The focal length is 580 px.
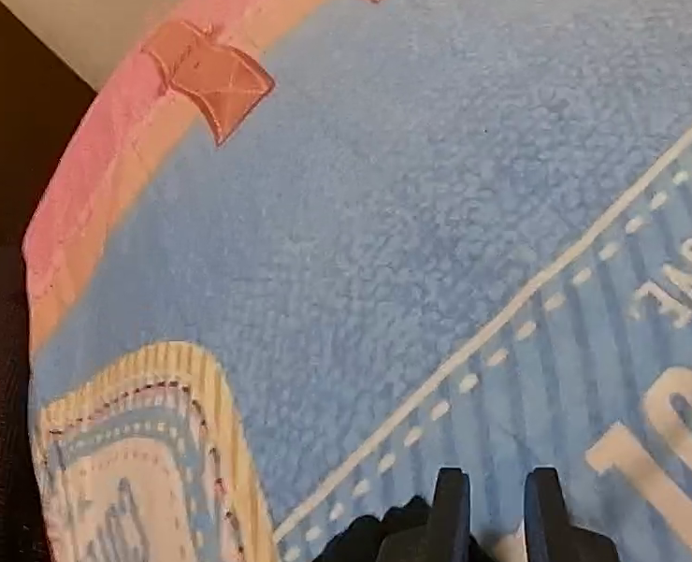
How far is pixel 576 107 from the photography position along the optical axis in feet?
0.615

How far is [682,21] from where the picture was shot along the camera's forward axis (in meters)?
0.181

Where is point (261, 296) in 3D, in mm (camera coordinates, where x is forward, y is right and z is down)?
(232, -35, 6)

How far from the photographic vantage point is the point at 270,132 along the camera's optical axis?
29.2cm

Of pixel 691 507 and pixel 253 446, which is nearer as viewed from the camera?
pixel 691 507

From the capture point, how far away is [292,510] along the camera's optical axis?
176 millimetres

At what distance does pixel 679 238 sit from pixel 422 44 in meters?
0.166

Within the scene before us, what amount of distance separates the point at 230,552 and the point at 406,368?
0.093 metres

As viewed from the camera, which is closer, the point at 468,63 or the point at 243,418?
the point at 243,418

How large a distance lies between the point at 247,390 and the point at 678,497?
155mm

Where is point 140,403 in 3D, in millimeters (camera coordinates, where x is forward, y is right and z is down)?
(265, -103, 56)

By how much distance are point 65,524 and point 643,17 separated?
38.6 cm

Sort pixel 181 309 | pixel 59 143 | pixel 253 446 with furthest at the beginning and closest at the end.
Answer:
pixel 59 143 → pixel 181 309 → pixel 253 446

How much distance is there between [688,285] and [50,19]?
2.118 meters

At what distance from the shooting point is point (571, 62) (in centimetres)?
20.0

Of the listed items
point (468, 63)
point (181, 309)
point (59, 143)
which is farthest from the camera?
point (59, 143)

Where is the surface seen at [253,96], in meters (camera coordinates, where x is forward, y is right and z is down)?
(0.323, -0.057, -0.107)

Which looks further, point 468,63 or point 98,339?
point 98,339

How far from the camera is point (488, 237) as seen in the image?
179 millimetres

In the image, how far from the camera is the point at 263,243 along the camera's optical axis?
0.814 feet

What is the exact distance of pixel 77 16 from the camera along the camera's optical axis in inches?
66.76

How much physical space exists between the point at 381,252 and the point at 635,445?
0.367 feet

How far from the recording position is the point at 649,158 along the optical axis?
159 mm
